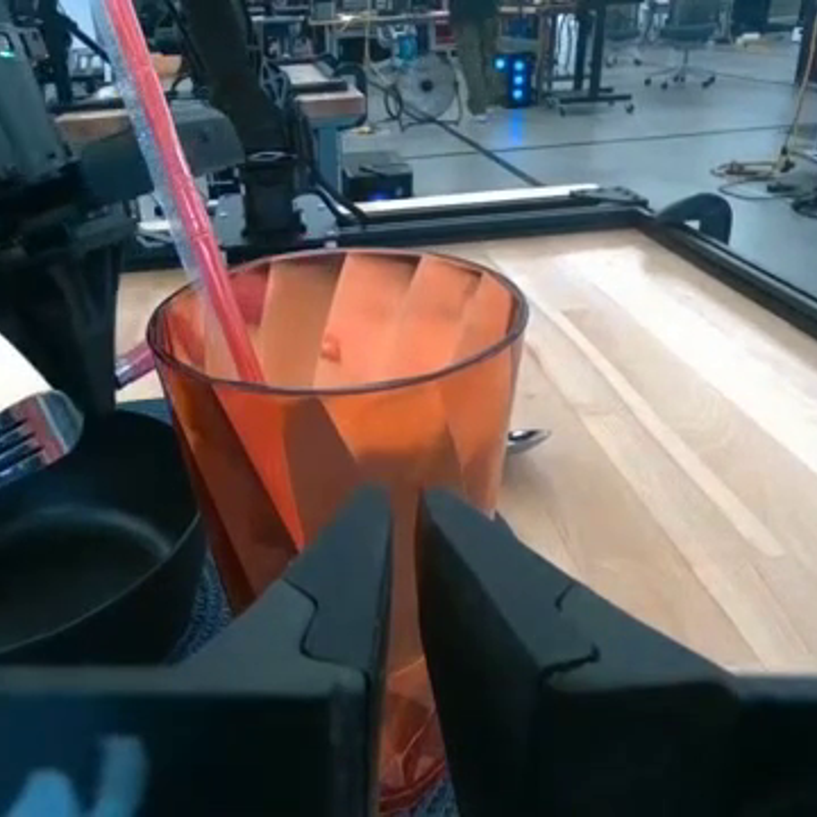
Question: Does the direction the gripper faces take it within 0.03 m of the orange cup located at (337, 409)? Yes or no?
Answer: Yes.

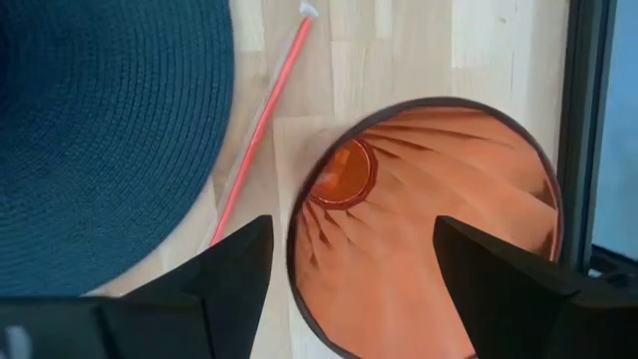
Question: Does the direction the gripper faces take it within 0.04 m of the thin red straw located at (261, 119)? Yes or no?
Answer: No.

